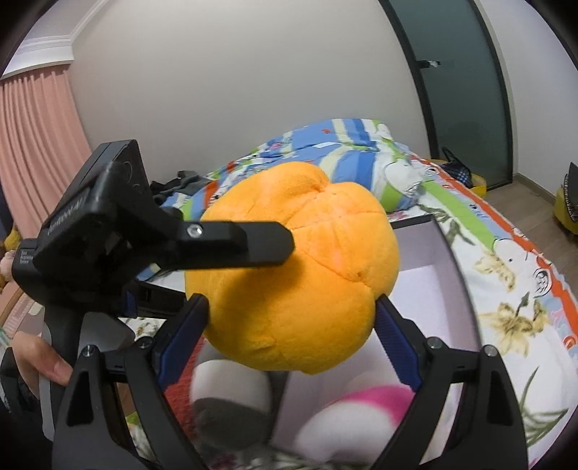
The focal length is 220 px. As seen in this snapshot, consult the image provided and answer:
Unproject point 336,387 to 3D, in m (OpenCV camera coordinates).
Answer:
(0.065, 0.214, 0.252)

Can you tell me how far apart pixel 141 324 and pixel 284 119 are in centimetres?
113.0

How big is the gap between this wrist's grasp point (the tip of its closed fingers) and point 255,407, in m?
0.196

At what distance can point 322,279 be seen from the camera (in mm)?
103

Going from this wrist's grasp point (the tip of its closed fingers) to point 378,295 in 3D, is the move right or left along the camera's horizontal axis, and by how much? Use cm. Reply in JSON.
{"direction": "right", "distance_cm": 4.6}

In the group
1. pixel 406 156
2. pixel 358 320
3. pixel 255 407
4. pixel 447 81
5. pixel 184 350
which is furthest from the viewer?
pixel 447 81

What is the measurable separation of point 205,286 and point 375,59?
1.311 m

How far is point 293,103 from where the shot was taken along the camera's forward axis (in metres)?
1.016

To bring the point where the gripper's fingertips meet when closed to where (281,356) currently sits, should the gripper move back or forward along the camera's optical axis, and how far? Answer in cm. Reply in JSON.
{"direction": "back", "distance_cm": 3.1}

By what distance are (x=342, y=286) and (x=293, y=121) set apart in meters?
1.153

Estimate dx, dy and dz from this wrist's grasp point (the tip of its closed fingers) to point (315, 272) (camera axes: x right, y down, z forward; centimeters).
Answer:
(1.1, -1.9, -2.6)

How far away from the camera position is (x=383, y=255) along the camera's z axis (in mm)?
109

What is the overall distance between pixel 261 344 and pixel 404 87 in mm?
1356

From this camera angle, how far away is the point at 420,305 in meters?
0.301

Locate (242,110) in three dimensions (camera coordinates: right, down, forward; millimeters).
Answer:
(-257, -673, 1039)

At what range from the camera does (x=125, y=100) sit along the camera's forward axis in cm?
95.2

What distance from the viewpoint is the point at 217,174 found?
108.6 centimetres

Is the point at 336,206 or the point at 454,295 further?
the point at 454,295

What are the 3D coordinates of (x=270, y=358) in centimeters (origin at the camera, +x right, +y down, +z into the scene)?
(-1.0, 6.3, 10.0)

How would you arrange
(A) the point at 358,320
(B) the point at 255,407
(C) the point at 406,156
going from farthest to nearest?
1. (C) the point at 406,156
2. (B) the point at 255,407
3. (A) the point at 358,320

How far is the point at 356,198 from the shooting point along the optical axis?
4.51 inches

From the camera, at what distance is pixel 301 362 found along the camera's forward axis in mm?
99

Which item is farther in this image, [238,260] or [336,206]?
[336,206]

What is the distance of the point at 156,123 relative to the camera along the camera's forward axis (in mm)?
1060

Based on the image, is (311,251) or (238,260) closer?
(238,260)

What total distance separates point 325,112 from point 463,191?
811mm

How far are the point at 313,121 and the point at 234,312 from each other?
1.162 metres
